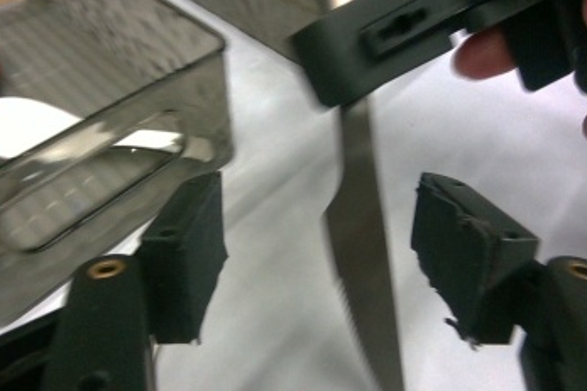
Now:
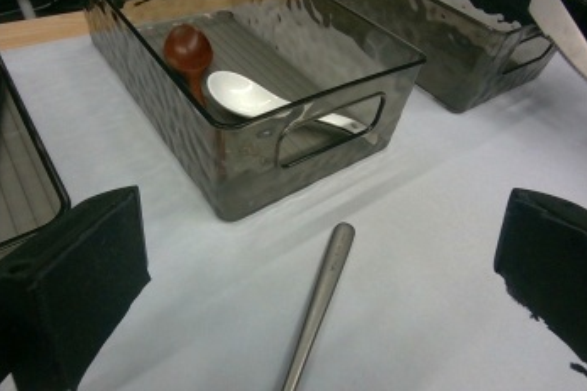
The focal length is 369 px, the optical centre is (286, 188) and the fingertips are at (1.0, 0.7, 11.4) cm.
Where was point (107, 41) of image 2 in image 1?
out of view
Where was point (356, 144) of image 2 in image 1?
[180, 166]
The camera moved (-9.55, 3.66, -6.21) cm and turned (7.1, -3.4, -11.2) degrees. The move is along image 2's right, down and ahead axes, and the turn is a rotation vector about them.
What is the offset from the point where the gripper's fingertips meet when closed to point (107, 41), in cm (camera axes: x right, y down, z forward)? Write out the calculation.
In image 1: out of view, so can't triangulate
Depth ≈ 28.9 cm
Right of the camera ≈ -14.1 cm
Down from the camera ≈ -11.7 cm
Offset = (right, down, depth) − fingertips = (-14.1, -11.7, 28.9) − (1.0, 0.7, 11.4) = (-15.1, -12.4, 17.5) cm
Would closing now pinch that exact spot? no
